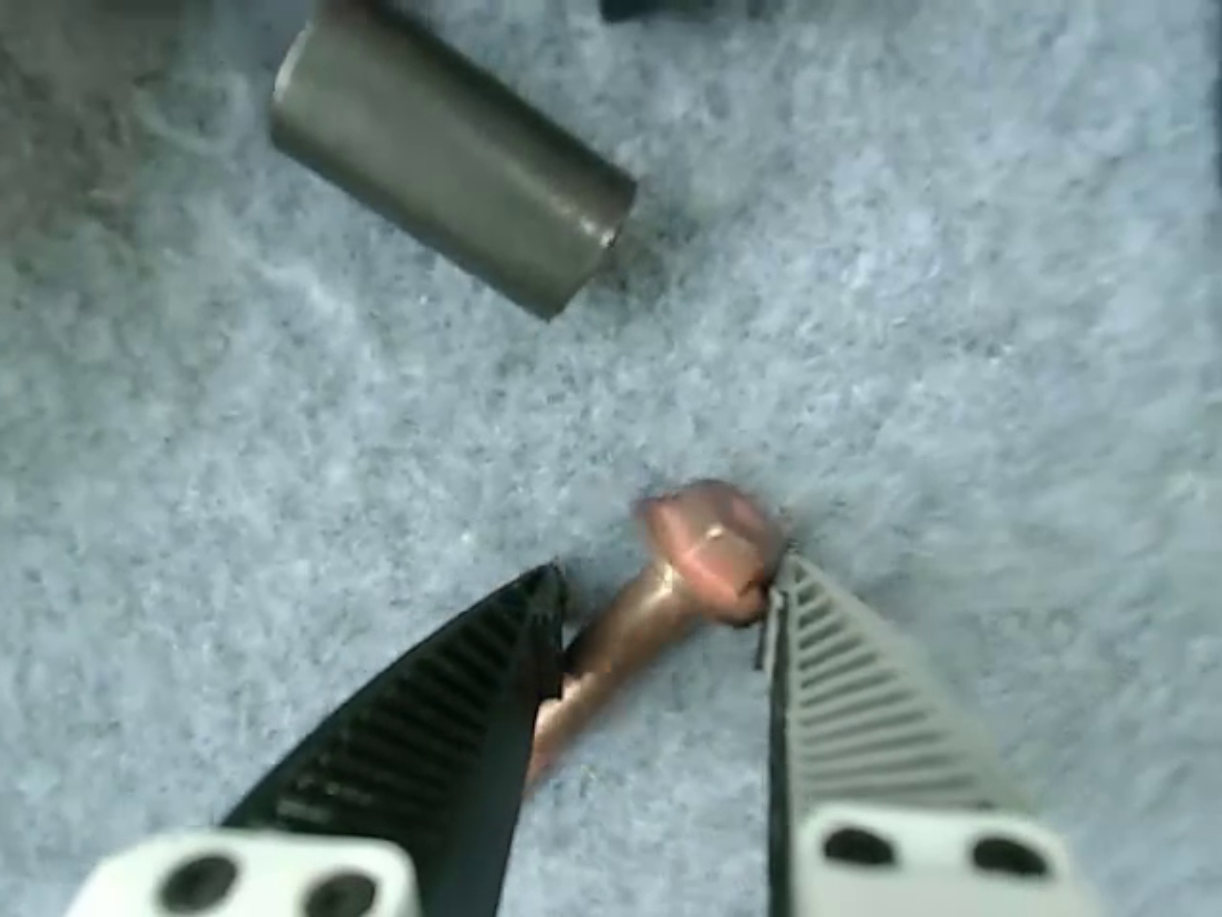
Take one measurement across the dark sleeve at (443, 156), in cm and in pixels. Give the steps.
Real size: about 1.7 cm
Endpoints: (400, 224), (494, 78)
Size in the image = sqrt((494 - 400)^2 + (224 - 78)^2) = 174 px
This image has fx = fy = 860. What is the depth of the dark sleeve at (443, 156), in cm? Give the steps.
Distance from the camera = focal length * real size / size in the image = 860 * 1.7 / 174 = 8.4 cm
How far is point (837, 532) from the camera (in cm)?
11.8
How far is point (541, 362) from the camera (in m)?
0.107
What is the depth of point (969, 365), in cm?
10.8
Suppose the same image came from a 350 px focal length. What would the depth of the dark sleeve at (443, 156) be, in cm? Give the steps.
Distance from the camera = focal length * real size / size in the image = 350 * 1.7 / 174 = 3.4 cm
